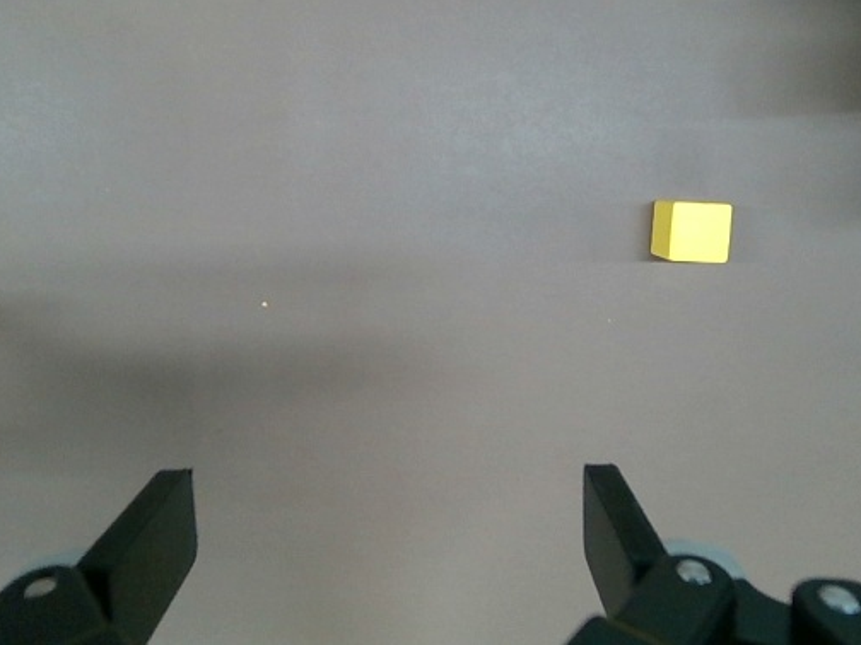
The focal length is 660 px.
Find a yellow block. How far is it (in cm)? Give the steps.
Pixel: (692, 231)
Endpoints: (654, 229), (730, 234)
Apparent size = sqrt((730 - 654)**2 + (234 - 229)**2) = 76 px
Actual size ~ 6.1 cm
Distance from the camera = focal length * actual size / apparent size = 660 * 6.1 / 76 = 53.0 cm
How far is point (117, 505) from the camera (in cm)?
61.2
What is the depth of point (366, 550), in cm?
61.7
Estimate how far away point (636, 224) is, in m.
0.592
